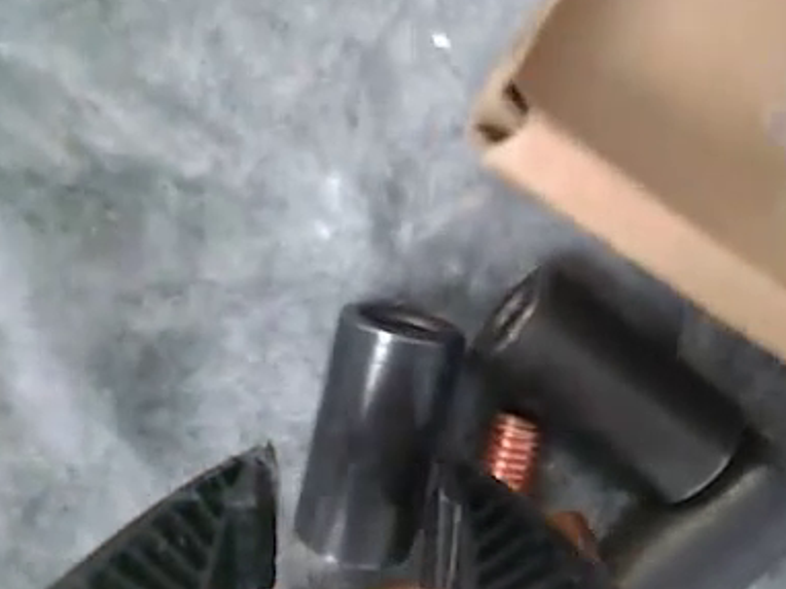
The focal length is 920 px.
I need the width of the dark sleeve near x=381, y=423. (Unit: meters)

0.017 meters

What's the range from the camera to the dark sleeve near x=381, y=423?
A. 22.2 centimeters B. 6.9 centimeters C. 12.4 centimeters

C

